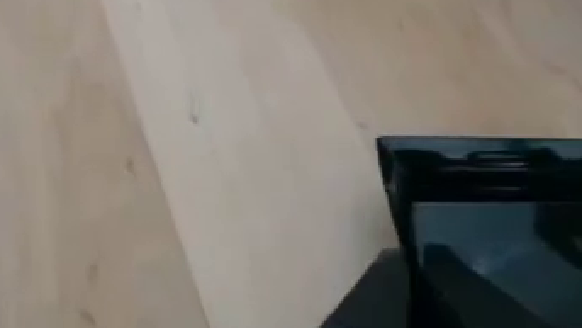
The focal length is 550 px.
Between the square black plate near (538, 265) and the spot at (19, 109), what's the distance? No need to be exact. approx. 13 cm
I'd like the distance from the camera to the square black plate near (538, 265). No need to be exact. approx. 11 cm
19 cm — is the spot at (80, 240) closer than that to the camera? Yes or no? yes
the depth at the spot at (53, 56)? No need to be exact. approx. 15 cm
